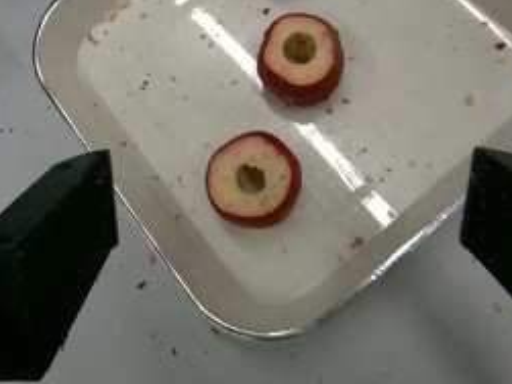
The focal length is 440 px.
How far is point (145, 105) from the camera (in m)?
0.17
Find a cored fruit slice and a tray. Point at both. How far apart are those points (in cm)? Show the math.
Cored fruit slice: pixel (253, 166), depth ≈ 13.7 cm
Tray: pixel (464, 76), depth ≈ 15.4 cm
Gap in the image plane ≈ 8.0 cm
Depth gap = 15.4 - 13.7 = 1.7 cm
Total distance = √(gap in the image plane² + depth gap²) = √(8.0² + 1.7²) = 8.2 cm
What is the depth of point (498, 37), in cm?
15.6
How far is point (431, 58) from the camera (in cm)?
15.8
